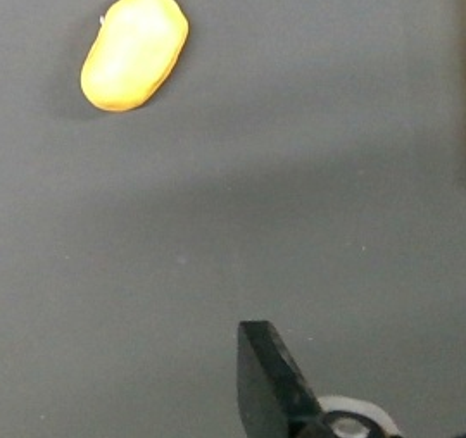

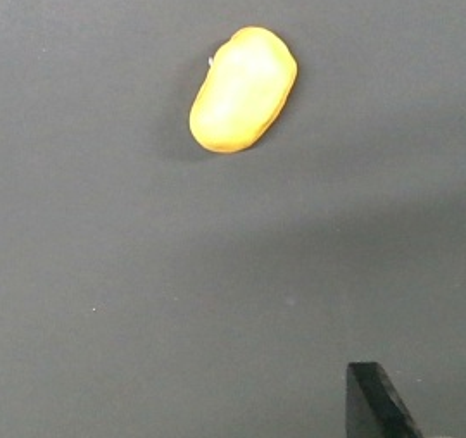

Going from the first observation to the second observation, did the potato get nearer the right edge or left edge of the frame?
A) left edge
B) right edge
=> B
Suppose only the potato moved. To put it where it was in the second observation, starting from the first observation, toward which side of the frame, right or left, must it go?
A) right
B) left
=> A
